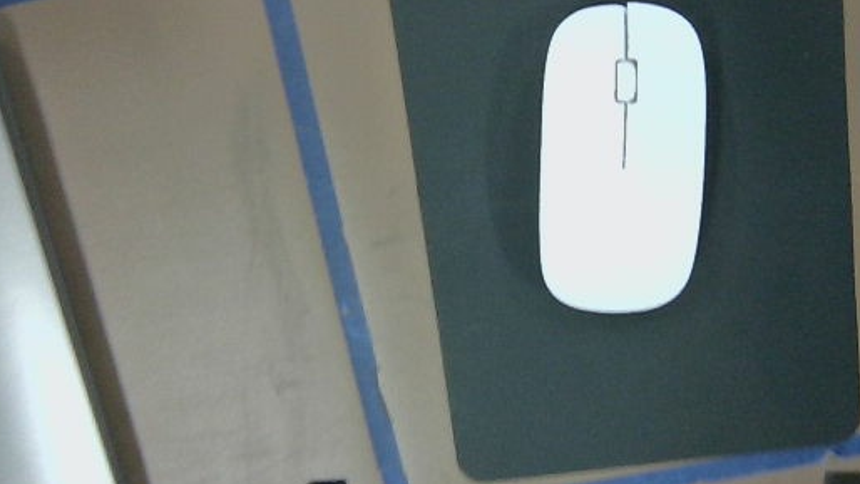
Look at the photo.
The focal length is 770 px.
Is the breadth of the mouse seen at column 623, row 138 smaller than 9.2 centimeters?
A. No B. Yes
B.
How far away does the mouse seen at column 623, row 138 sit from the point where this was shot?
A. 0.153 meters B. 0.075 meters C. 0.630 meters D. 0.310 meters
D.
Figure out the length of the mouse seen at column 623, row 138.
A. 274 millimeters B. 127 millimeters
B.
